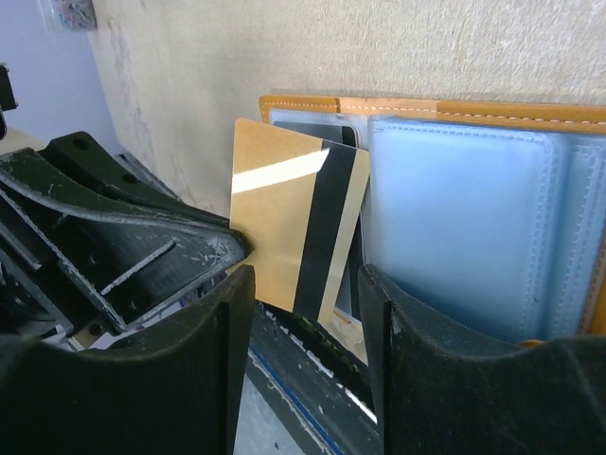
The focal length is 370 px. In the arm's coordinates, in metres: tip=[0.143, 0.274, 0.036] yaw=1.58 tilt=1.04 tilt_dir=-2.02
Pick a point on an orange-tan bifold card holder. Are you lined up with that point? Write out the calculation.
Orange-tan bifold card holder: pixel (297, 184)
Spot straight below the gripper: (323, 265)
Error right in the picture ≈ -0.013 m
Error up in the picture ≈ 0.032 m
Picture right, in the arm's axes = (cos(yaw), sin(yaw)) = (cos(1.58), sin(1.58)) = (-0.009, 1.000)
Picture up, in the arm's axes = (-sin(yaw), cos(yaw)) = (-1.000, -0.009)
Move = error right · picture right + error up · picture up = -0.013 · (-0.009, 1.000) + 0.032 · (-1.000, -0.009) = (-0.032, -0.013) m
Target = tip + move = (0.143, 0.274) + (-0.032, -0.013) = (0.111, 0.261) m
Length of the move = √((-0.032)² + (-0.013)²) = 0.035 m
Lined up (within 0.02 m)? 0.035 ≥ 0.02, so no
